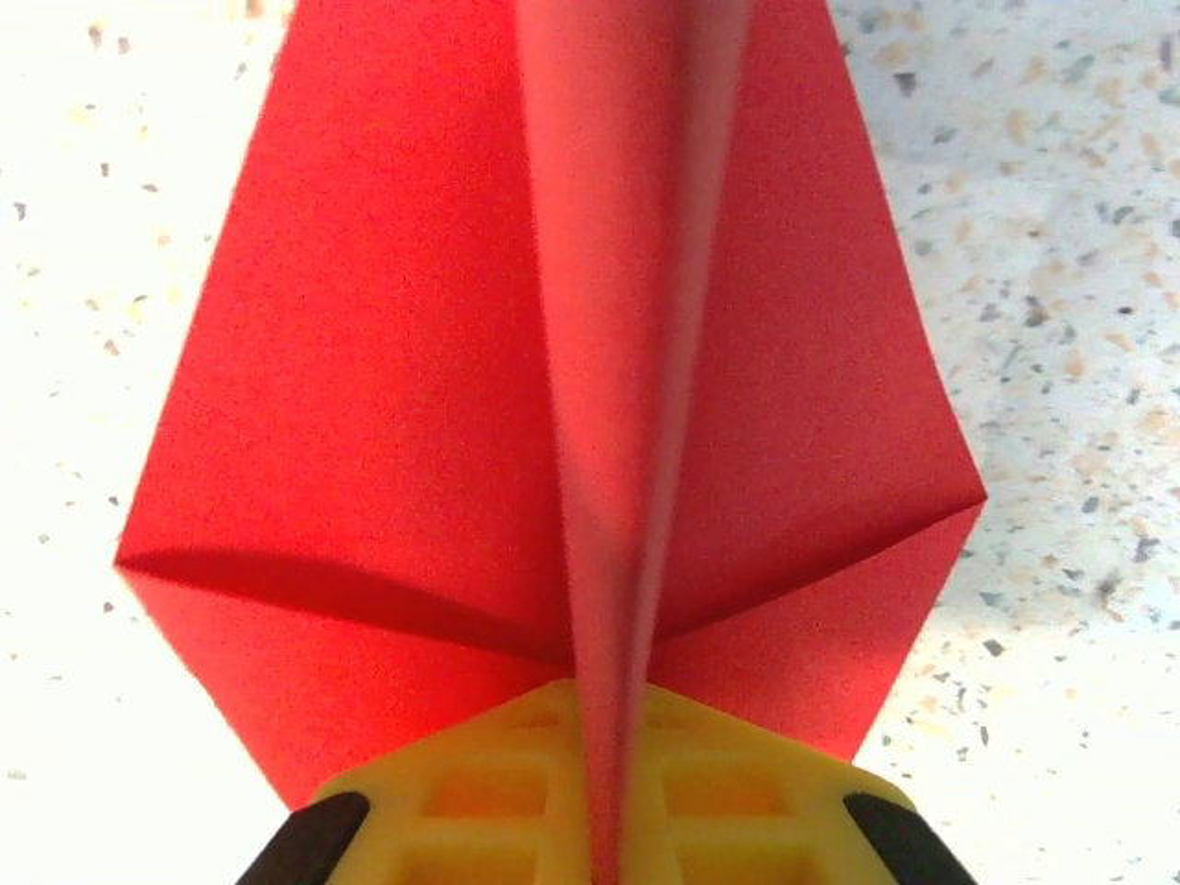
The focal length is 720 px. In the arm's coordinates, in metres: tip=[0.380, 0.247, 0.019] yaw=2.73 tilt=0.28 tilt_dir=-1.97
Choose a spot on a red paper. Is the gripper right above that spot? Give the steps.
Red paper: at (388, 437)
Going straight down, the gripper lands at: (603, 688)
Gap right in the picture ≈ -0.025 m
Gap up in the picture ≈ 0.037 m
Picture right, in the arm's axes = (cos(yaw), sin(yaw)) = (cos(2.73), sin(2.73)) = (-0.916, 0.400)
Picture up, in the arm's axes = (-sin(yaw), cos(yaw)) = (-0.400, -0.916)
Move = gap right · picture right + gap up · picture up = -0.025 · (-0.916, 0.400) + 0.037 · (-0.400, -0.916) = (0.008, -0.044) m
Target = tip + move = (0.380, 0.247) + (0.008, -0.044) = (0.388, 0.203) m
Length of the move = √(0.008² + (-0.044)²) = 0.045 m
Lined up (within 0.02 m)? 0.045 ≥ 0.02, so no
